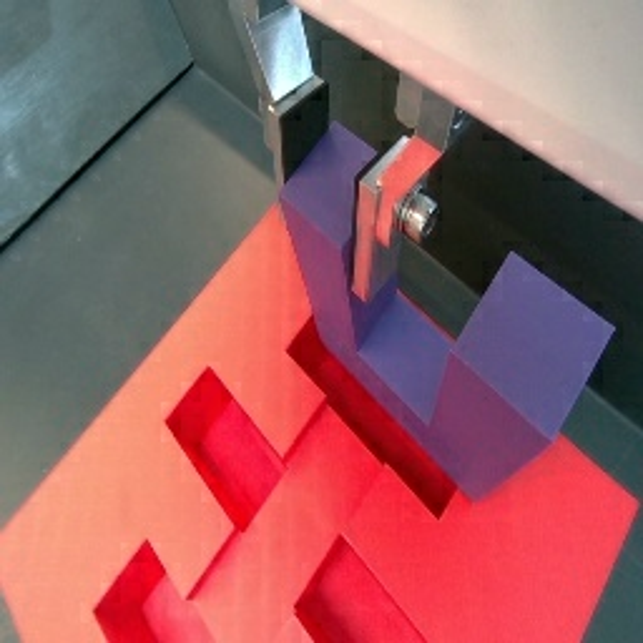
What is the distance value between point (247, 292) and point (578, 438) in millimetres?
214

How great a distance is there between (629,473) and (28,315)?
43.9 cm

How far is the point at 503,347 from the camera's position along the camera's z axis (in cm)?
10.7

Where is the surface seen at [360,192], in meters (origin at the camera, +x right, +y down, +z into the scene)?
(0.013, -0.028, 0.113)

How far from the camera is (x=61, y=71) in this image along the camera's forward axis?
1.187 ft

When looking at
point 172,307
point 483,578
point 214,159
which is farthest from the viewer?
point 214,159

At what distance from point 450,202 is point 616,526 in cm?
16.6

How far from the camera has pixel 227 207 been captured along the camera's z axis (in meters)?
0.337

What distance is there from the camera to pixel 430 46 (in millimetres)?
72

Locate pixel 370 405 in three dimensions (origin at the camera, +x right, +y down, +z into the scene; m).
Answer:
(0.035, 0.040, 0.246)

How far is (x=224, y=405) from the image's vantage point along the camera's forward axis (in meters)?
0.259

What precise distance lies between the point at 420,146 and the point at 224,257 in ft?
0.766

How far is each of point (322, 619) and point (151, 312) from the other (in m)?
0.208

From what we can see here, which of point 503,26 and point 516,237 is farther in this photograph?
point 516,237

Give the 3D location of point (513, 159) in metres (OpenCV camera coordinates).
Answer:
(0.116, -0.070, 0.226)

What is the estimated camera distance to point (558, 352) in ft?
0.343

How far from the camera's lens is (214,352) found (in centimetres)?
23.0

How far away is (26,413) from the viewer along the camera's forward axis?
29.2cm

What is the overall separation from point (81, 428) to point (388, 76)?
281 mm

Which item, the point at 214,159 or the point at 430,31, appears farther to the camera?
the point at 214,159

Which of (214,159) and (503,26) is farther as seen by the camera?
(214,159)

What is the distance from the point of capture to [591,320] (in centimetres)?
10.7

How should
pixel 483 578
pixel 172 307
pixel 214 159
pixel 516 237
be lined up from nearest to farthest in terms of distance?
pixel 483 578, pixel 516 237, pixel 172 307, pixel 214 159
